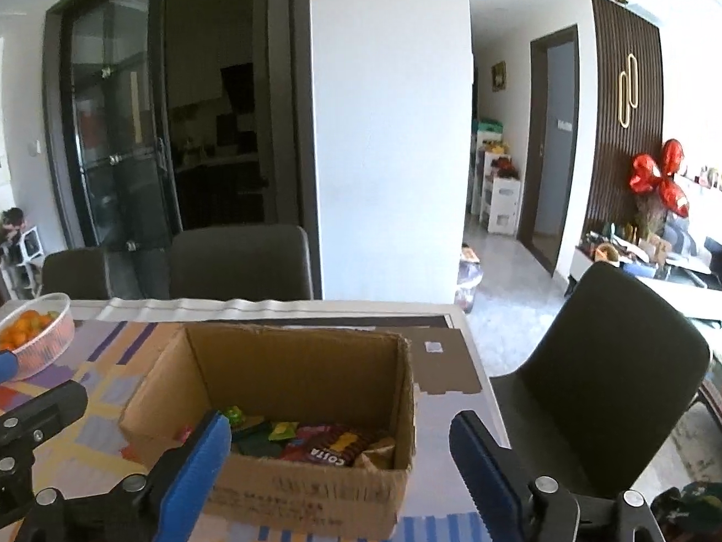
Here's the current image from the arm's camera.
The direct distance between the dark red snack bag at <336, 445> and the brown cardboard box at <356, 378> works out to 3 in.
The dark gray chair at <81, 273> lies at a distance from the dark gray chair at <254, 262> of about 21 in.
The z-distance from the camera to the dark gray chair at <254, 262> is 30 in.
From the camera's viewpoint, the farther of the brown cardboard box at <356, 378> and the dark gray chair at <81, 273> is the dark gray chair.
